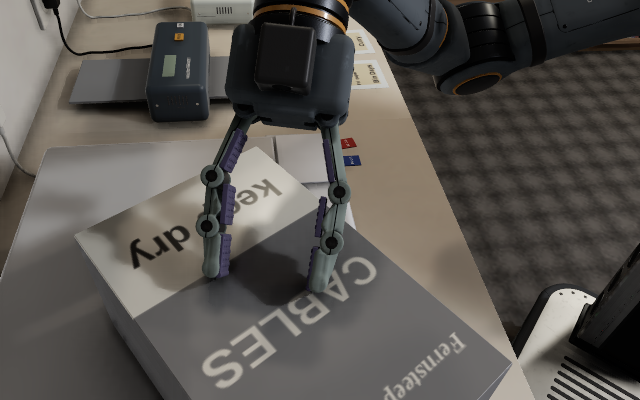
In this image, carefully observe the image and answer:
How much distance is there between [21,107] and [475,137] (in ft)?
5.517

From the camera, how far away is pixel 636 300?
101.1cm

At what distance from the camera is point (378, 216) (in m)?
0.768

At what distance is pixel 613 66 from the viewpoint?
2.551 meters

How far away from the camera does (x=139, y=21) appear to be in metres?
1.149

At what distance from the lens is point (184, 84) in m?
0.854

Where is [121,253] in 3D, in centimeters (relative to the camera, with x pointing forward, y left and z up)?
(35.3, 13.6, -3.7)

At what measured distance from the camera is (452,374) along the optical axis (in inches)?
11.94

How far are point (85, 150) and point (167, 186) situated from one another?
0.120m

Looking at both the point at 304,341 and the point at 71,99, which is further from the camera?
the point at 71,99

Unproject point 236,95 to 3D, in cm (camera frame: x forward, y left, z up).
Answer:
(31.8, 5.2, 6.5)

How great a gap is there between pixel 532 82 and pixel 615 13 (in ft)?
6.599

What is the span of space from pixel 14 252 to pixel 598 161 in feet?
6.810

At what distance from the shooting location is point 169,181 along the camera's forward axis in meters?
0.575

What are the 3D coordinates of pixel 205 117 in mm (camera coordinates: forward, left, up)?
(896, 200, 144)

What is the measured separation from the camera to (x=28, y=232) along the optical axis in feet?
1.687

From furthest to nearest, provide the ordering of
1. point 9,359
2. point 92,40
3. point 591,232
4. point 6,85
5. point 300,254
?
point 591,232, point 92,40, point 6,85, point 9,359, point 300,254

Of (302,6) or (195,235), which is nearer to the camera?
(302,6)

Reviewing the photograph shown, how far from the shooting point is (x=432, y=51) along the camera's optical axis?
51.8cm

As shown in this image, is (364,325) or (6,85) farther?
(6,85)

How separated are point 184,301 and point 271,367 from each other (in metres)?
0.073

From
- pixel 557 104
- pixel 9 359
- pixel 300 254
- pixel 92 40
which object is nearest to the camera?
pixel 300 254

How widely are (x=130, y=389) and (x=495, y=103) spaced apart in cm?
215.8
